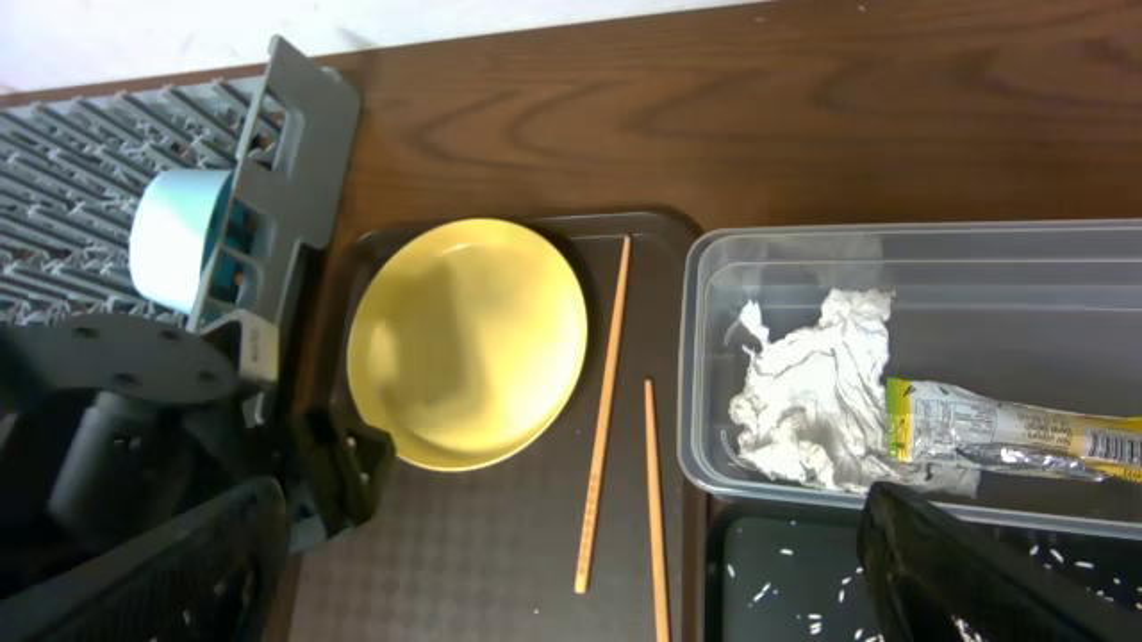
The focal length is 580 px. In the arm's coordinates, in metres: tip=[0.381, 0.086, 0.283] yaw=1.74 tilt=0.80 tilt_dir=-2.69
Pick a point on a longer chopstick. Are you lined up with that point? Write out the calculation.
Longer chopstick: pixel (625, 261)
Spot straight below the gripper: (697, 522)
Offset right in the image ≈ -0.039 m
Offset up in the image ≈ 0.176 m
Image right, in the arm's axes = (cos(yaw), sin(yaw)) = (cos(1.74), sin(1.74)) = (-0.168, 0.986)
Image up, in the arm's axes = (-sin(yaw), cos(yaw)) = (-0.986, -0.168)
Move = offset right * image right + offset up * image up = -0.039 * (-0.168, 0.986) + 0.176 * (-0.986, -0.168) = (-0.167, -0.068) m
Target = tip + move = (0.381, 0.086) + (-0.167, -0.068) = (0.214, 0.018) m
Distance to move = sqrt((-0.167)^2 + (-0.068)^2) = 0.180 m
Lined up (within 0.02 m)? 0.180 >= 0.02, so no
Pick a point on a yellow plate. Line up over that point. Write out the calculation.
Yellow plate: pixel (470, 320)
Spot straight below the gripper: (697, 522)
Offset right in the image ≈ -0.158 m
Offset up in the image ≈ 0.143 m
Image right, in the arm's axes = (cos(yaw), sin(yaw)) = (cos(1.74), sin(1.74)) = (-0.168, 0.986)
Image up, in the arm's axes = (-sin(yaw), cos(yaw)) = (-0.986, -0.168)
Move = offset right * image right + offset up * image up = -0.158 * (-0.168, 0.986) + 0.143 * (-0.986, -0.168) = (-0.114, -0.180) m
Target = tip + move = (0.381, 0.086) + (-0.114, -0.180) = (0.267, -0.094) m
Distance to move = sqrt((-0.114)^2 + (-0.180)^2) = 0.213 m
Lined up before moving (within 0.02 m)? 0.213 >= 0.02, so no
